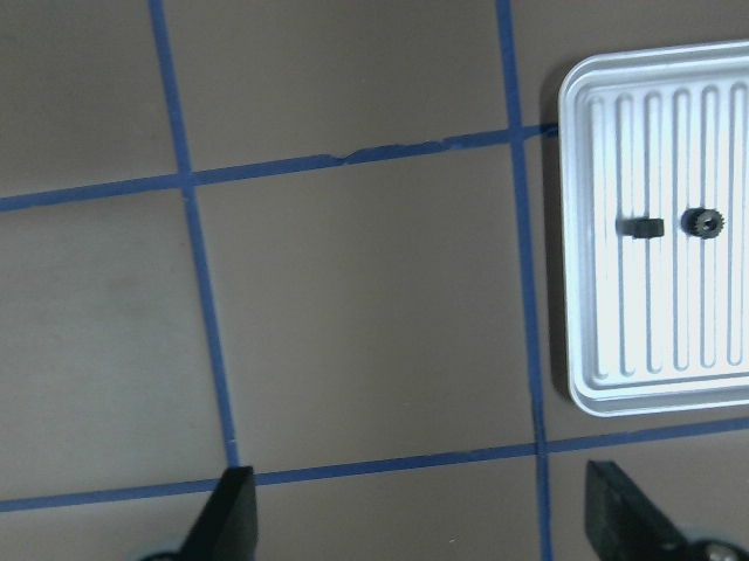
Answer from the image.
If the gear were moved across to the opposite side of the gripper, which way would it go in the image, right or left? left
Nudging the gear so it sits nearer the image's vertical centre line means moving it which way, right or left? left
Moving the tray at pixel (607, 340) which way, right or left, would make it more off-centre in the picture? right
